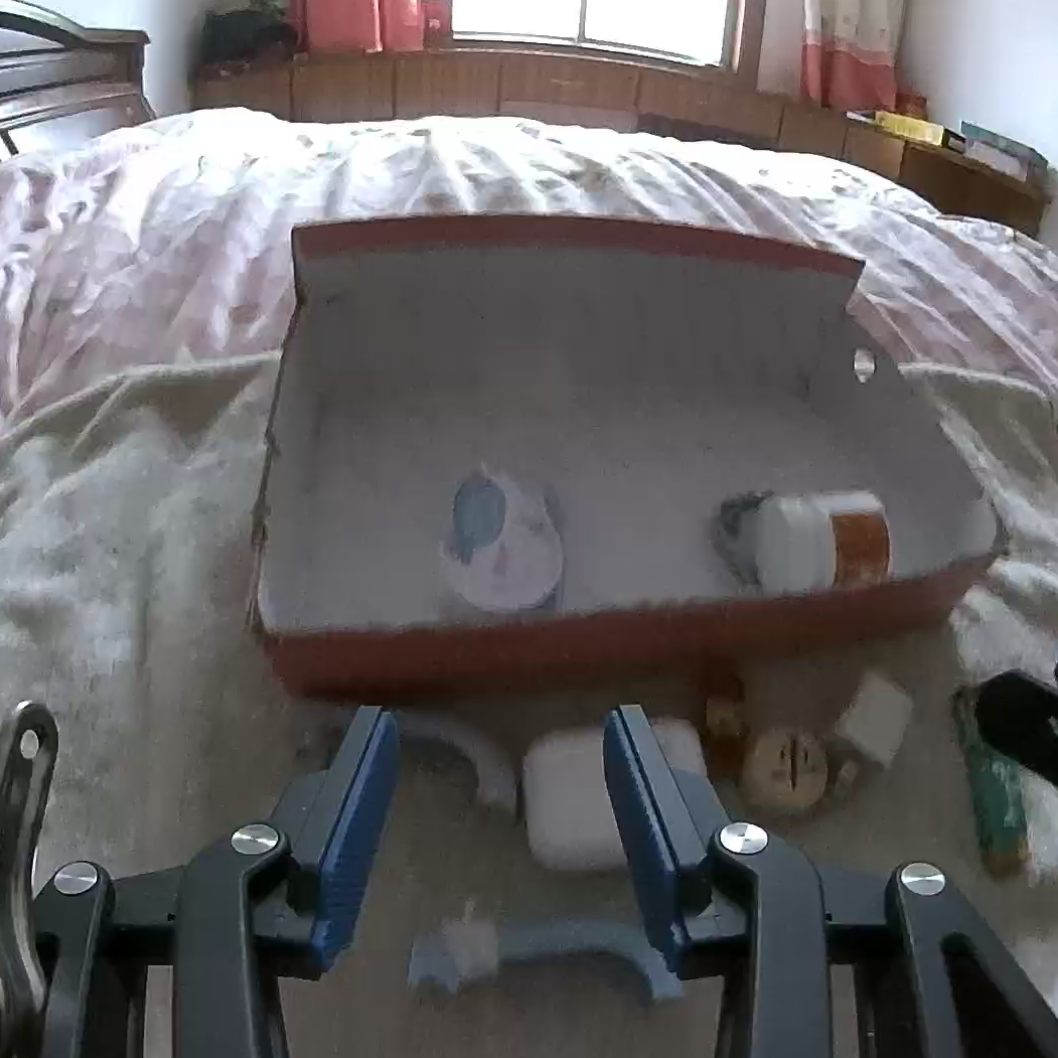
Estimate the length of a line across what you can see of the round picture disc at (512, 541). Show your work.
True size ~ 4.1 cm
Endpoints: (445, 541), (561, 541)
Apparent size = 561 - 445 = 116 px
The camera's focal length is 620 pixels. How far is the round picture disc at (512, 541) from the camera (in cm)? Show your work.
Depth = focal length * true size / apparent size = 620 * 4.1 / 116 = 21.9 cm
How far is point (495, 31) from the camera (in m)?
1.940
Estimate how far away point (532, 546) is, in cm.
21.5
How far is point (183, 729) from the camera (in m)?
0.181
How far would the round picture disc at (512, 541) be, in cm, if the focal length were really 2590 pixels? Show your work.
Depth = focal length * true size / apparent size = 2590 * 4.1 / 116 = 91.5 cm
